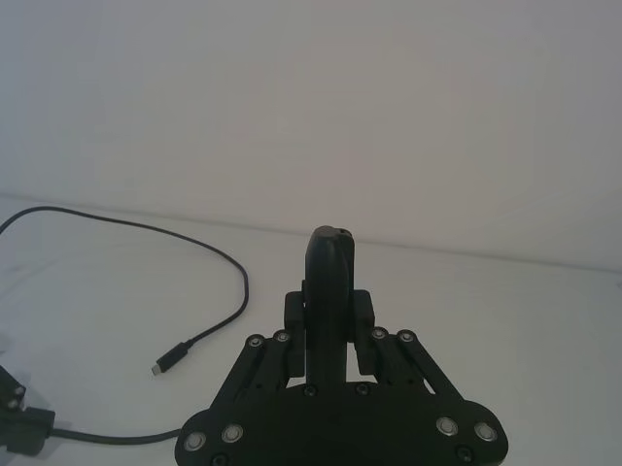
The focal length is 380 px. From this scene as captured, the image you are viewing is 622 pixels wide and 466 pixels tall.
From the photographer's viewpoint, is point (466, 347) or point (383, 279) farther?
point (383, 279)

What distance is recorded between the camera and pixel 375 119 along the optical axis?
1.602 ft

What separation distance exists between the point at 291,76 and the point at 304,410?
0.452 m

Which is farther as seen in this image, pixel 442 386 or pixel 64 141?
pixel 64 141

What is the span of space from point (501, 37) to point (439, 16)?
0.073 m

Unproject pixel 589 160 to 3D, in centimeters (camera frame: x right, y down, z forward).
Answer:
(32.7, -8.6, 44.7)

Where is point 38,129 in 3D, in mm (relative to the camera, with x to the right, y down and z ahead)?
(-437, -165, 601)

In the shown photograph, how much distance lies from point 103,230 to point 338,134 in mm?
344

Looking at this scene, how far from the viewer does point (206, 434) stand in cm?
9.8

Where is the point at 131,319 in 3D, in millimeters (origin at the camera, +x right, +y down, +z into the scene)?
(-174, 84, 364)

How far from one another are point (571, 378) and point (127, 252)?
18.79 inches

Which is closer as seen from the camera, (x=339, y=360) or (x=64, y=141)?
(x=339, y=360)

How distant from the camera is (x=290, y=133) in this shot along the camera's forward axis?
0.519m

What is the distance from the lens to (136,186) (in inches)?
24.21

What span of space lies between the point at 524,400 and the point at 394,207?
305 millimetres

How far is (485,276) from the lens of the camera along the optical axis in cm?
42.3

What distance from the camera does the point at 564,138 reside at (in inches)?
17.57

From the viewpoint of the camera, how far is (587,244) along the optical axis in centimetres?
48.7

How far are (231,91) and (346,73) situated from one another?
155 millimetres

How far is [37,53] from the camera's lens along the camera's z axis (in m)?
0.541

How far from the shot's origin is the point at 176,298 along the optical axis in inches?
15.60

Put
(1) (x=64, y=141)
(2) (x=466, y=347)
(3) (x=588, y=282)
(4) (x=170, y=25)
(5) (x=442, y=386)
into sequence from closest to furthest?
(5) (x=442, y=386)
(2) (x=466, y=347)
(3) (x=588, y=282)
(4) (x=170, y=25)
(1) (x=64, y=141)

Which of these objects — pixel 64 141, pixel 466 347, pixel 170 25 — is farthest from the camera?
pixel 64 141
